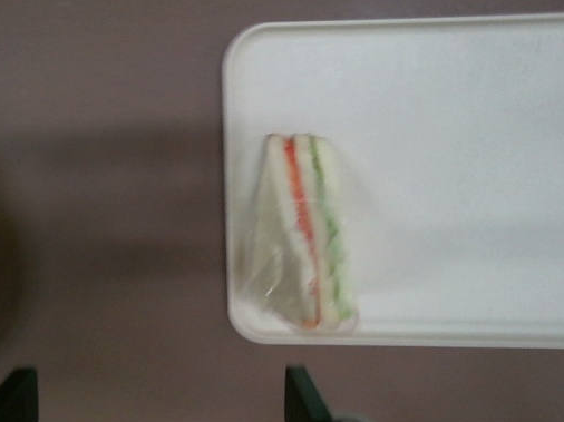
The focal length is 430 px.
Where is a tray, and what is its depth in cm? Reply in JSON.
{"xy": [465, 95], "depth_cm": 32.9}
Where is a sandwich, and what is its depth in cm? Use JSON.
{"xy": [305, 231], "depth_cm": 30.9}
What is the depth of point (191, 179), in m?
0.366
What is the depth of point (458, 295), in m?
0.371
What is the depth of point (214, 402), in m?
0.422
